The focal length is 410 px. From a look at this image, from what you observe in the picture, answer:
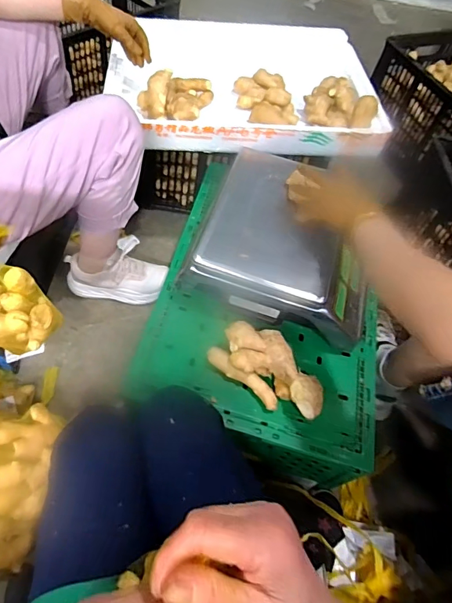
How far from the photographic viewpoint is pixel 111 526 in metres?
0.477

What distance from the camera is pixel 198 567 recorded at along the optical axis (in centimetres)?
23.0

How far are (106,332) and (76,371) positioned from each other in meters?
0.116

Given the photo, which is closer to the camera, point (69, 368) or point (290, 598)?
point (290, 598)

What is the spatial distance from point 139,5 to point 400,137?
101.6 centimetres

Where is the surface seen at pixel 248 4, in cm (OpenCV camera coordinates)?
(11.0, -163.0, 218.2)

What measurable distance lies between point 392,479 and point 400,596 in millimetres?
323

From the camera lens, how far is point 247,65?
1052 mm

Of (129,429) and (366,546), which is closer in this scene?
(129,429)

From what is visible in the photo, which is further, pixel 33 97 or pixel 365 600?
pixel 33 97

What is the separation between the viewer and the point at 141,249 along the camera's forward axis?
1.099 m

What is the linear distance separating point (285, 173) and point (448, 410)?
50.3cm

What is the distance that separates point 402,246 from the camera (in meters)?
0.512

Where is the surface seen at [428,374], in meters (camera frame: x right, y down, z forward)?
(0.333, 0.117, 0.752)

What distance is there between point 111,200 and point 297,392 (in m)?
0.449

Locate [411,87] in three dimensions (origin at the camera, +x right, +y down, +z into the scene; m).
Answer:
(0.561, -0.668, 1.309)

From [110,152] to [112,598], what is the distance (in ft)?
1.926

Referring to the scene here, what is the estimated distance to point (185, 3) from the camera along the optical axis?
222.0cm

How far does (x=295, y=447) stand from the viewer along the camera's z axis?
677 mm

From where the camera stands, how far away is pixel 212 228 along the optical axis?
71.5 cm

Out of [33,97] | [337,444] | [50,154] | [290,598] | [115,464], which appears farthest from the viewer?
[33,97]

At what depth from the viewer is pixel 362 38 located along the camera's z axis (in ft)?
6.814

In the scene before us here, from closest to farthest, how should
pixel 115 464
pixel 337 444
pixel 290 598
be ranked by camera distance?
pixel 290 598 → pixel 115 464 → pixel 337 444
